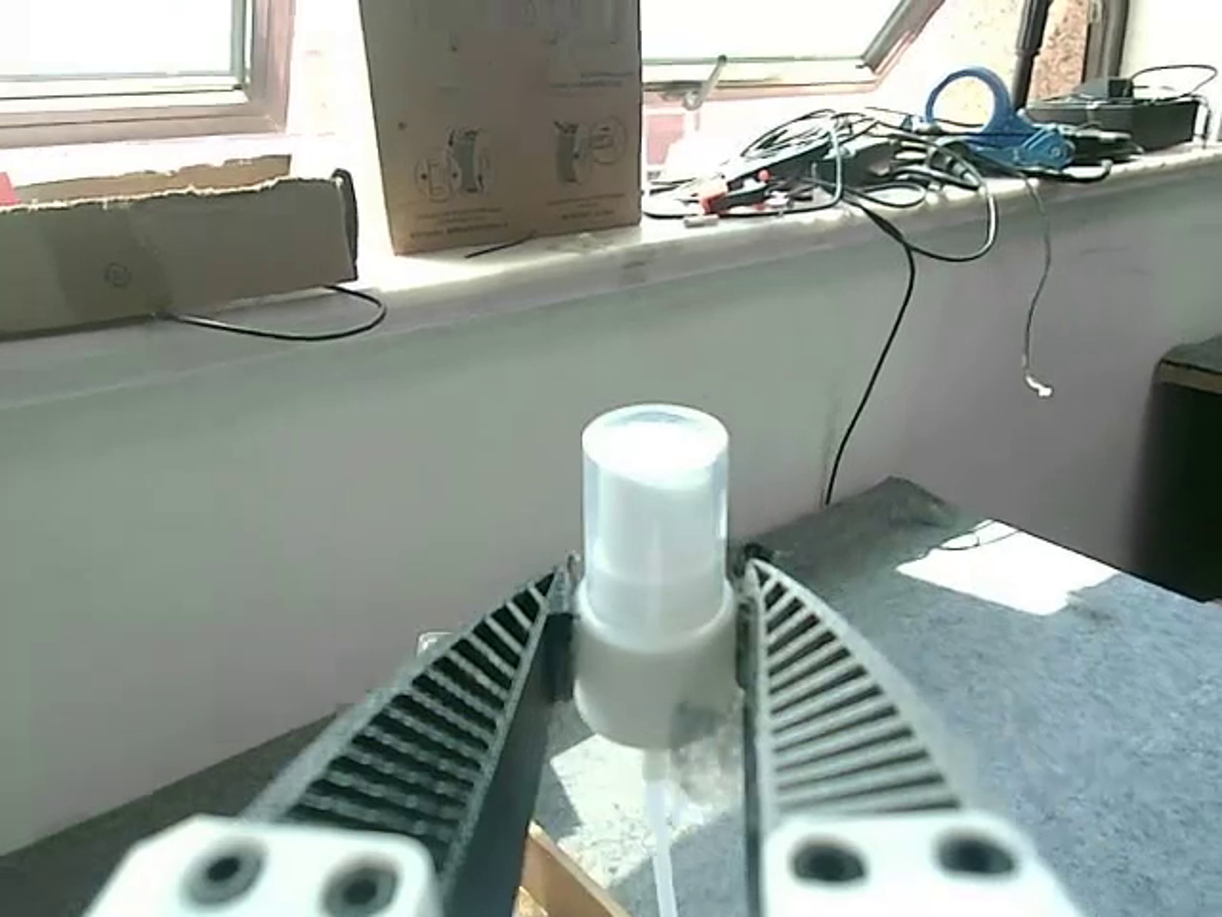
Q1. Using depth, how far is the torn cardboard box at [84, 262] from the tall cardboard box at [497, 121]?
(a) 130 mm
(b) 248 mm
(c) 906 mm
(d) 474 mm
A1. (b) 248 mm

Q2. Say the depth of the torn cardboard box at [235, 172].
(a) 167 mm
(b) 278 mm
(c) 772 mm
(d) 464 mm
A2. (d) 464 mm

